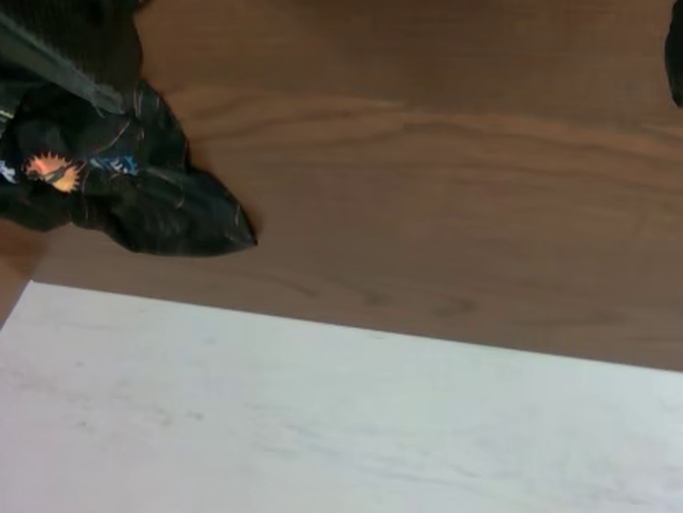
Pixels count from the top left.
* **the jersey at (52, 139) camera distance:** 39.9 cm.
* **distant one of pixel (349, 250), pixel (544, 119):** Pixel (349, 250).
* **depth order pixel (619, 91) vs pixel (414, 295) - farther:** Pixel (414, 295).
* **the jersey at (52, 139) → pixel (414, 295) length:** 32.6 cm.
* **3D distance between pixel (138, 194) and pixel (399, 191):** 21.7 cm.
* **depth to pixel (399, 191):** 39.7 cm.
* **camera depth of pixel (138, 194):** 46.1 cm.
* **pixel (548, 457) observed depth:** 51.8 cm.
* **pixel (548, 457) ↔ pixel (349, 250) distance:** 29.1 cm.
